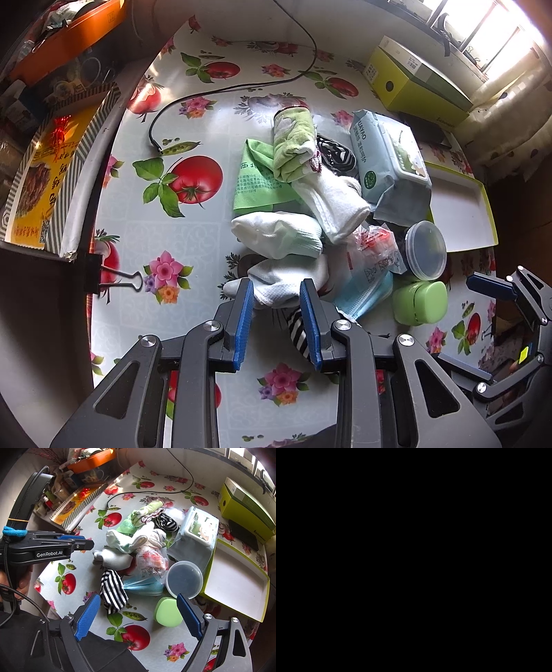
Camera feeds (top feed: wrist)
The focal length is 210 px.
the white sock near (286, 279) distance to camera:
7 in
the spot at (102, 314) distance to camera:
7 in
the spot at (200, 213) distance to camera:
9 in
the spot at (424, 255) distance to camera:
8 in
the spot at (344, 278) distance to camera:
9 in
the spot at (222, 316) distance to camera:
3 in
